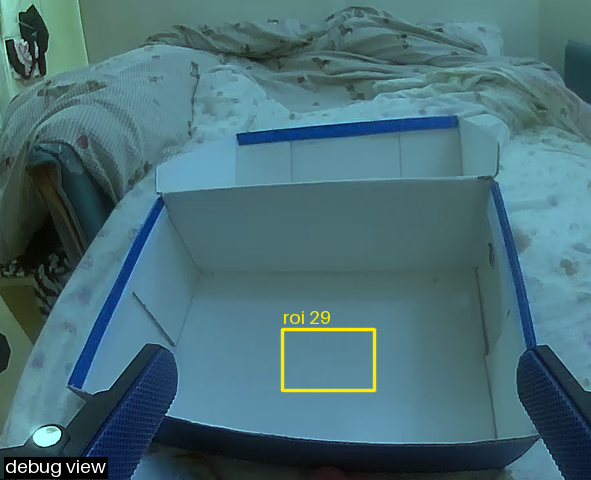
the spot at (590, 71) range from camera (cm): 109.0
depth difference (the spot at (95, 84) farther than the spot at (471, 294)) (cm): 38.4
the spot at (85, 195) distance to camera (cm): 62.2
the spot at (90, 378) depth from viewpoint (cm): 29.4
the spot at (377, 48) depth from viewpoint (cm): 134.4
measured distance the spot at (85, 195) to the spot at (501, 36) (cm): 168.7
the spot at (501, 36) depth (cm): 144.4
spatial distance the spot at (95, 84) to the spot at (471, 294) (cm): 83.7
